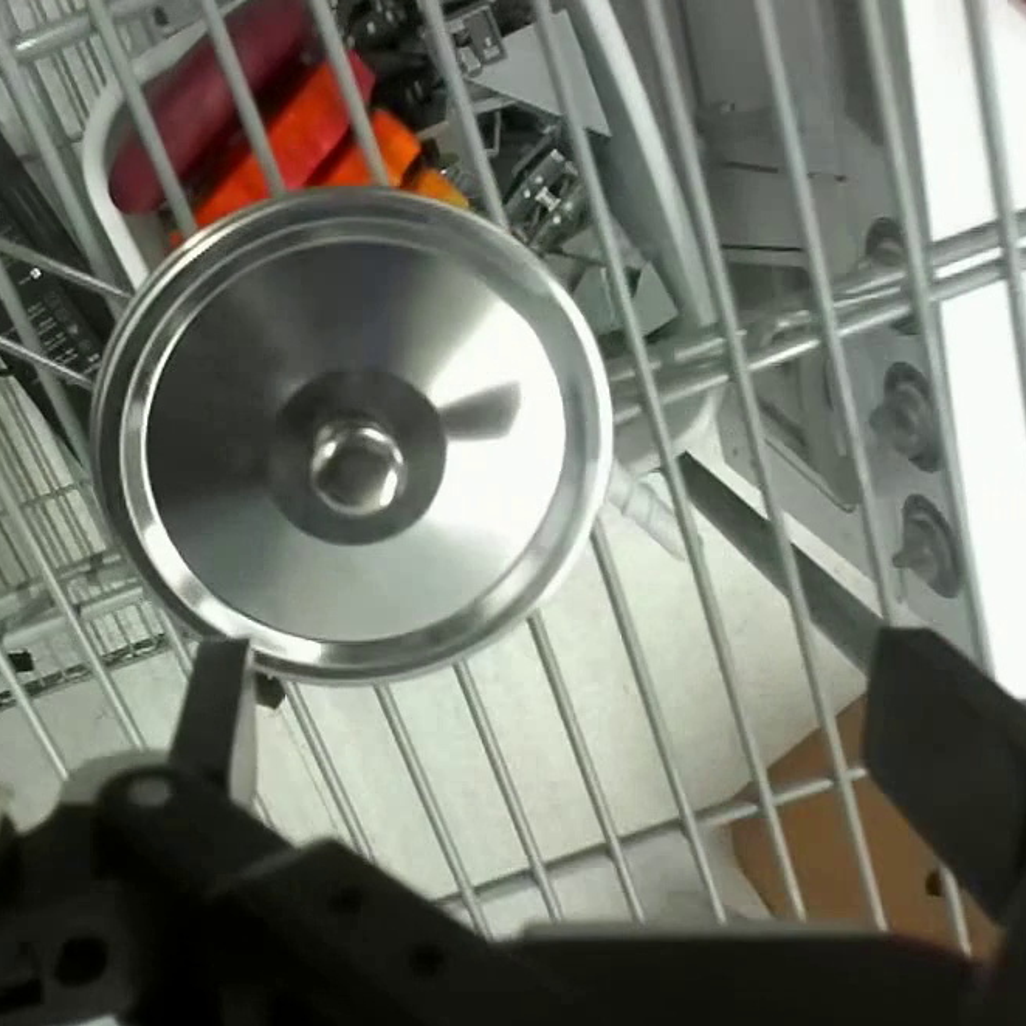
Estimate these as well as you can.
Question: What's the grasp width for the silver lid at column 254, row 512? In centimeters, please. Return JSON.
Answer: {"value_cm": 10.3}

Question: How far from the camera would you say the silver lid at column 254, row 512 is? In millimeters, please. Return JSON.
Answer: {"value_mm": 230}

